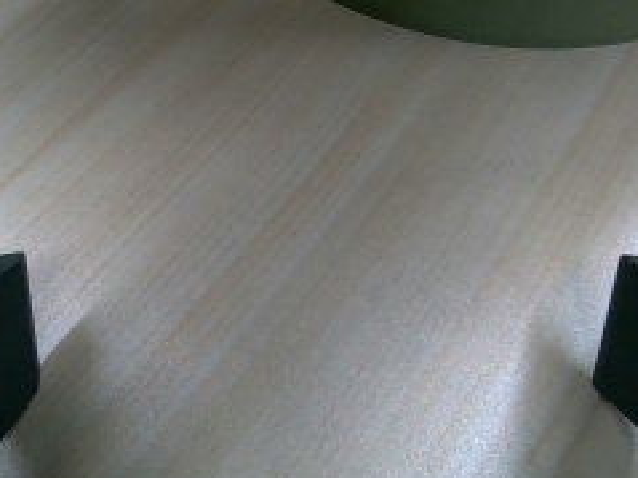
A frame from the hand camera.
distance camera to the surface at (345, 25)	14 cm.
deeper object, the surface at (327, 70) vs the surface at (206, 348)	The surface at (327, 70).
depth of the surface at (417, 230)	11 cm.
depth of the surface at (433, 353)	10 cm.
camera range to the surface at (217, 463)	9 cm.
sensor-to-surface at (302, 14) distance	14 cm.
